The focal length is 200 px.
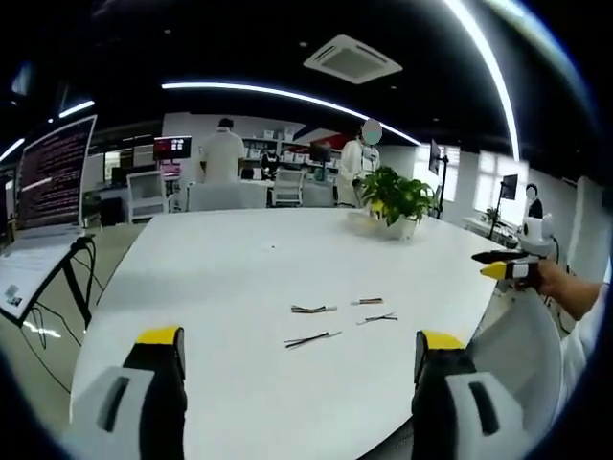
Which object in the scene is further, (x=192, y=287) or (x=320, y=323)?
(x=192, y=287)

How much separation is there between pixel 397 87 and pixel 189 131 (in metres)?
5.09

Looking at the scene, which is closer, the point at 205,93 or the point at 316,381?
the point at 316,381

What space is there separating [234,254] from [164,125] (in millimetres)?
5738

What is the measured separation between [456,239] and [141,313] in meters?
1.53

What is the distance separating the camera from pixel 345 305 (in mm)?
400

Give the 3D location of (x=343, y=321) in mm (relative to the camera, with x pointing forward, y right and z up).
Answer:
(351, 73, -156)

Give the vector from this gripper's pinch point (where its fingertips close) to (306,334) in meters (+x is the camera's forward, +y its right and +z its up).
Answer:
(0.189, 0.005, -0.112)

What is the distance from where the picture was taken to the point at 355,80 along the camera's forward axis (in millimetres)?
2395

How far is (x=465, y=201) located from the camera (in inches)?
164.21

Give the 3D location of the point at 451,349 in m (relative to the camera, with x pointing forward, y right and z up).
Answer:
(0.071, 0.075, -0.057)

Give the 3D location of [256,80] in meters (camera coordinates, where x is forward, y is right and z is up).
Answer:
(3.013, -0.948, 3.112)

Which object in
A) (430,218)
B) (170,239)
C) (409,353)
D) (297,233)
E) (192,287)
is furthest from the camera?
(430,218)

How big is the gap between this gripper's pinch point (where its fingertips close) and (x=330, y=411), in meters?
0.17

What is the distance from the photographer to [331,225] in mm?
1006

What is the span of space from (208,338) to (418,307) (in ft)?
1.43

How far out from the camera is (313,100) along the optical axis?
372.9 cm

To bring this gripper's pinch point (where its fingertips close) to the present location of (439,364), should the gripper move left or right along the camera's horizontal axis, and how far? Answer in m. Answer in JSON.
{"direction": "right", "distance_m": 0.064}

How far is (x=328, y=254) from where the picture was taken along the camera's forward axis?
648mm

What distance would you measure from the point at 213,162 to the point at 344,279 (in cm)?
233.3

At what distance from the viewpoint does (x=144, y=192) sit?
1.64 m

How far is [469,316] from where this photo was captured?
344mm

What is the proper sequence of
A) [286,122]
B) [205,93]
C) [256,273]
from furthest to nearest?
1. [286,122]
2. [205,93]
3. [256,273]

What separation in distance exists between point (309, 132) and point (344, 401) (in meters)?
6.51

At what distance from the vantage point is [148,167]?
3.62 m

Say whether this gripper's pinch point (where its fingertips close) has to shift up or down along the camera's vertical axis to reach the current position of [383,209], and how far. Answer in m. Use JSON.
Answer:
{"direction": "up", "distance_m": 0.172}

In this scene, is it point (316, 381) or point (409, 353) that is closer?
point (316, 381)
